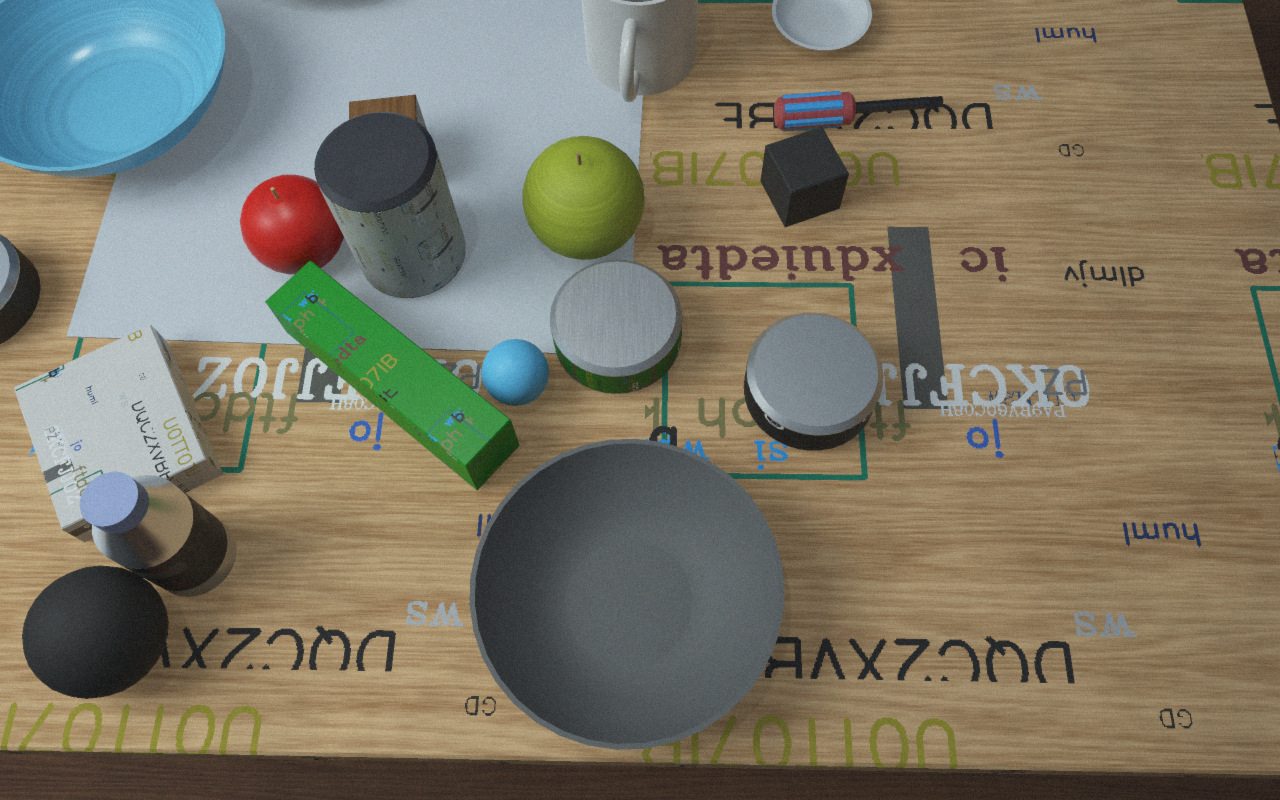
**Looking at this photo, what's the depth of the can at <616, 326>? Use inches. Number only.**
25.9

**Which of point <777, 621> and the mug at <644, 36> is at the front, depth-wise?**
point <777, 621>

**What is the distance between the camera and the ball at <95, 632>? Use inches. Number only.**
21.8

**What is the Euclidean distance between point <87, 548> and the can at <616, 326>? Use inches. Number only.**
14.0

